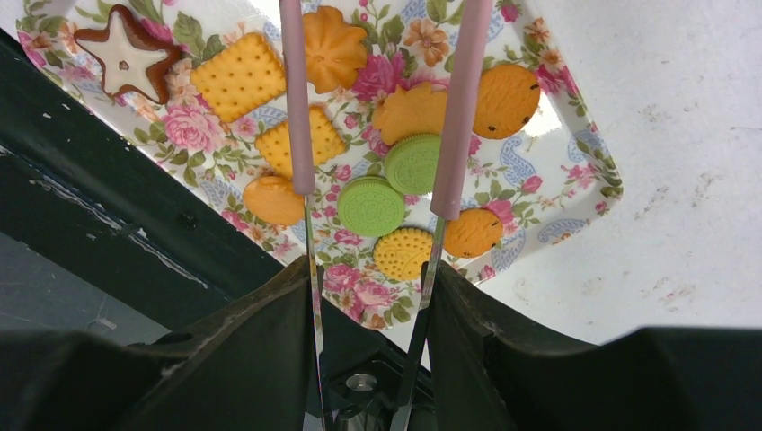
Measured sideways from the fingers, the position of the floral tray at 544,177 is 111 millimetres to the right.
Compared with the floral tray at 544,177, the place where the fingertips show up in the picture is lower.
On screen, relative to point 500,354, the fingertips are higher.
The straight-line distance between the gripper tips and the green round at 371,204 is 107 millimetres.
